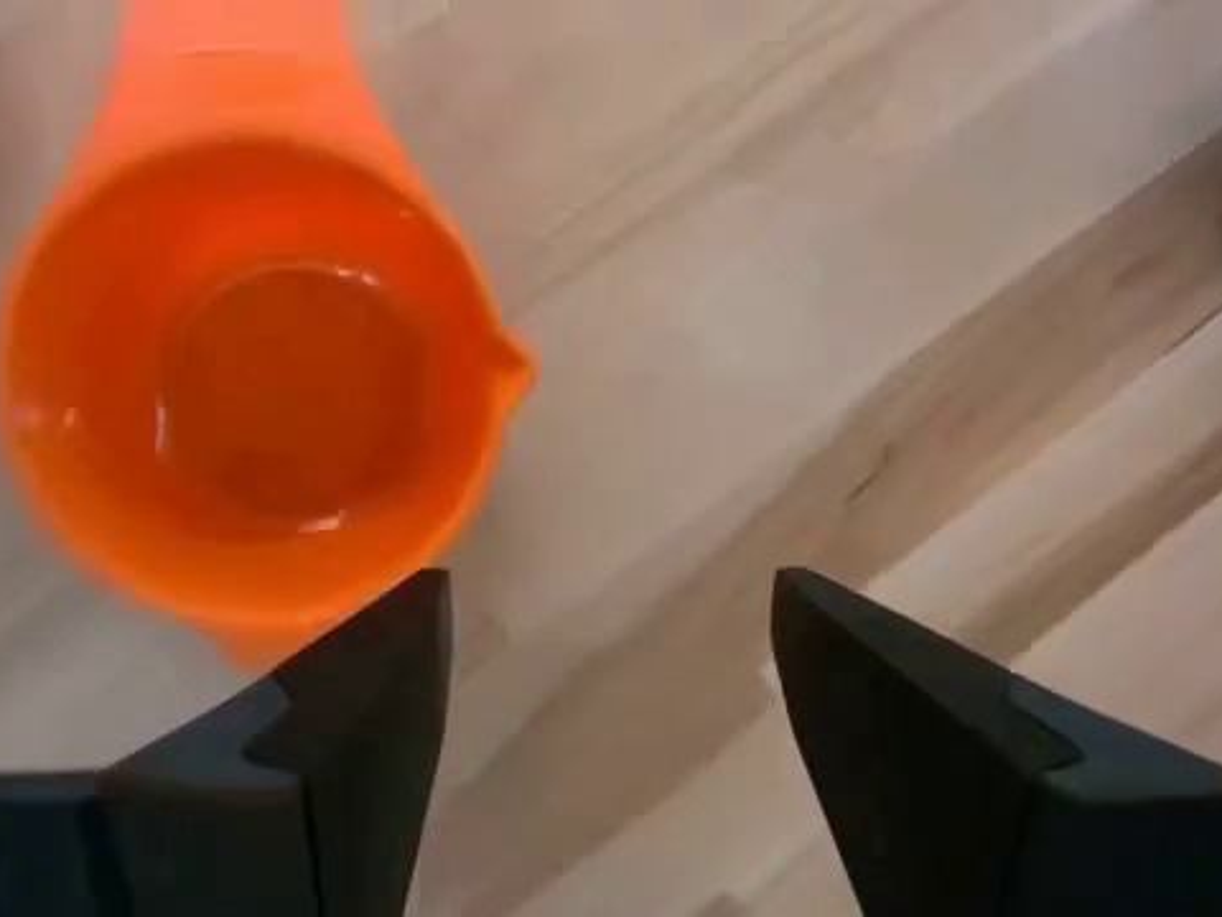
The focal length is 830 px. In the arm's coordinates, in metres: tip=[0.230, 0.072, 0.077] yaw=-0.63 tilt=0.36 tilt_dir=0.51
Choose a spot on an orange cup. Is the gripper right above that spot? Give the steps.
Orange cup: pixel (250, 406)
Where the gripper would land: (533, 535)
Error right in the image ~ -0.065 m
Error up in the image ~ 0.031 m
Image right, in the arm's axes = (cos(yaw), sin(yaw)) = (cos(-0.63), sin(-0.63)) = (0.808, -0.589)
Image up, in the arm's axes = (-sin(yaw), cos(yaw)) = (0.589, 0.808)
Move = error right * image right + error up * image up = -0.065 * (0.808, -0.589) + 0.031 * (0.589, 0.808) = (-0.034, 0.063) m
Target = tip + move = (0.230, 0.072) + (-0.034, 0.063) = (0.196, 0.135) m
Distance to move = sqrt((-0.034)**2 + 0.063**2) = 0.072 m
Lined up (within 0.02 m)? 0.072 >= 0.02, so no
